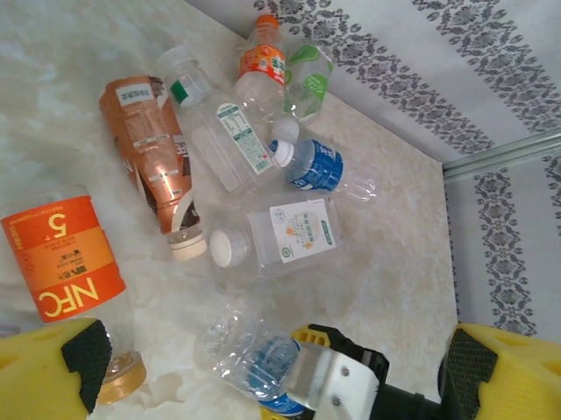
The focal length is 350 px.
<question>Depth estimate for point (156, 404), please. [metres]</question>
<answer>0.297 m</answer>
<question>Is the brown bottle seen at (152, 148) nearer the camera than the orange NFC bottle seen at (65, 259) is?</question>
<answer>no</answer>
<question>Checking: how far is point (156, 404) from the orange NFC bottle seen at (65, 259) in metres?</question>
<answer>0.158 m</answer>
